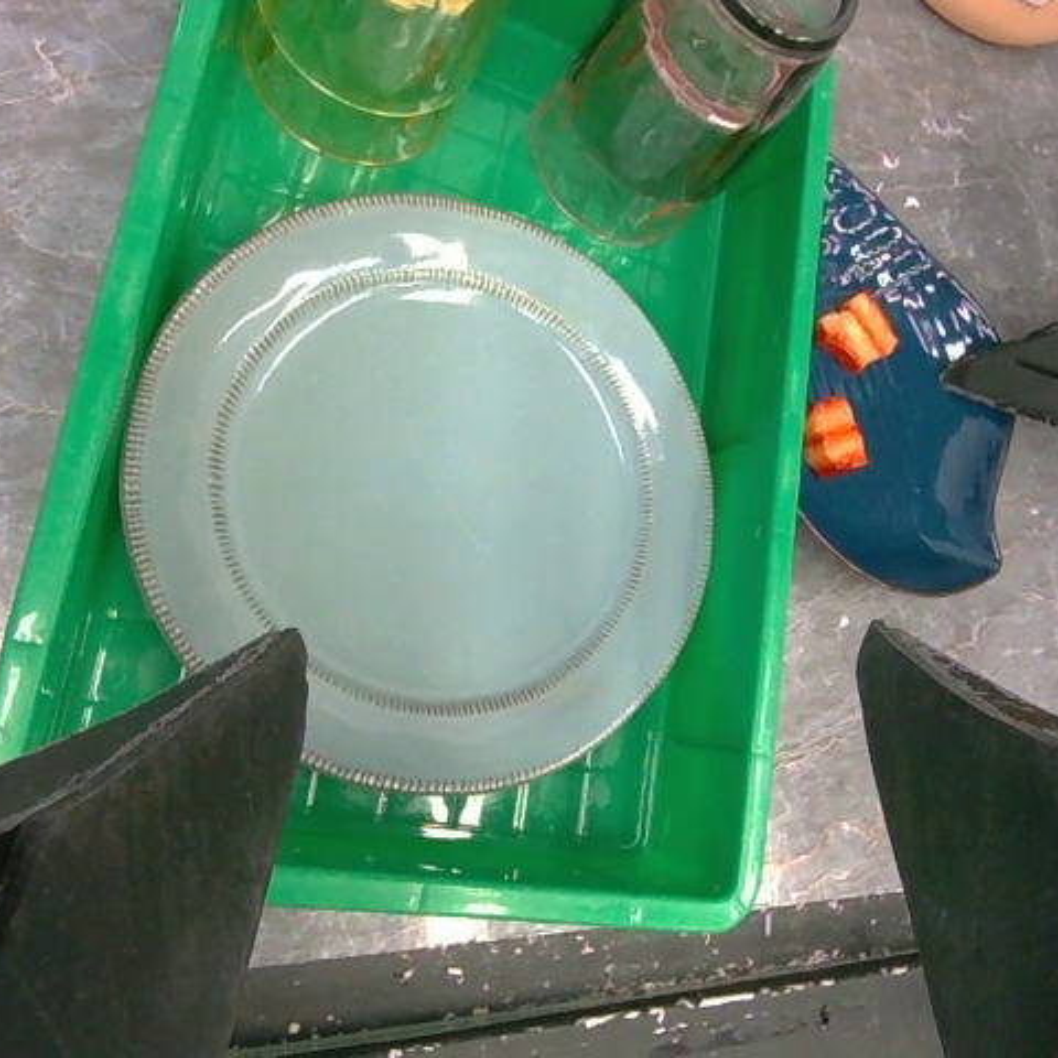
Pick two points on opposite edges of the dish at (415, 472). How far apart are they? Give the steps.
Actual size ≈ 21.8 cm
Edge pixels: (186, 295), (656, 684)
Size in pixels = sqrt((656 - 186)^2 + (684 - 295)^2) = 610 px
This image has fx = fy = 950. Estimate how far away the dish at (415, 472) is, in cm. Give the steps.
Depth = focal length * actual size / size in pixels = 950 * 21.8 / 610 = 34.0 cm
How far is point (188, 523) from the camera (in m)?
0.308
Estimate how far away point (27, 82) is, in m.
0.325
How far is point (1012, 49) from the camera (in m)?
0.564
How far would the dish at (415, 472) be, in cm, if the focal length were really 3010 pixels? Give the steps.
Depth = focal length * actual size / size in pixels = 3010 * 21.8 / 610 = 107.6 cm
